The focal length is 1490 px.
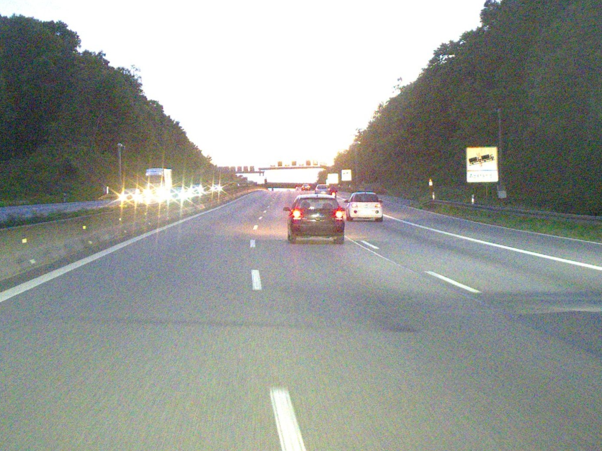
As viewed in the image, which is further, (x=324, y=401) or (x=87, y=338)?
(x=87, y=338)

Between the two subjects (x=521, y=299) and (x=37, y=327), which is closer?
(x=37, y=327)

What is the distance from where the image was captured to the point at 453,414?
1042 cm

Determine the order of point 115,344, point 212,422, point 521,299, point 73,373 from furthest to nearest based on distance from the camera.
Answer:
point 521,299, point 115,344, point 73,373, point 212,422

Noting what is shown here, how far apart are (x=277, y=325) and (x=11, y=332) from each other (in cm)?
313

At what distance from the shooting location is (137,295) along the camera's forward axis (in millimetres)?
21696

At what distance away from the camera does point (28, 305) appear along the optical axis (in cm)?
1952

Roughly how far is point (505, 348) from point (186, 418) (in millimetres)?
5769

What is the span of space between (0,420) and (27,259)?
678 inches

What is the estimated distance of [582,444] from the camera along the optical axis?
9279mm

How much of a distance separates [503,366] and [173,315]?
5.86 meters

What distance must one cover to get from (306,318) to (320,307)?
1.56 metres

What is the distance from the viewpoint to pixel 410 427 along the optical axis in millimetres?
9815

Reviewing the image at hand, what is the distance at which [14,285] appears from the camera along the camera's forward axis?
2323cm

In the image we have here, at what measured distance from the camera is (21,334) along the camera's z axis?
51.7 ft

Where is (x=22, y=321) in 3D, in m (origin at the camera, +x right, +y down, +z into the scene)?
(-3.19, 1.10, 16.99)

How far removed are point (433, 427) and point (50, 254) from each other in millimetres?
20603

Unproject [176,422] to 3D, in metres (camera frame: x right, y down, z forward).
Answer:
(-0.83, 1.31, 9.91)

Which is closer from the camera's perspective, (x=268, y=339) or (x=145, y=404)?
(x=145, y=404)

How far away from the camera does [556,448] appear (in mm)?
9154

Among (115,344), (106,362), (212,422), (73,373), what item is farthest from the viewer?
(115,344)

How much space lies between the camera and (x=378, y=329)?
16776 millimetres

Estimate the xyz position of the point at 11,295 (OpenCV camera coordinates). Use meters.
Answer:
(-4.15, 0.99, 21.24)
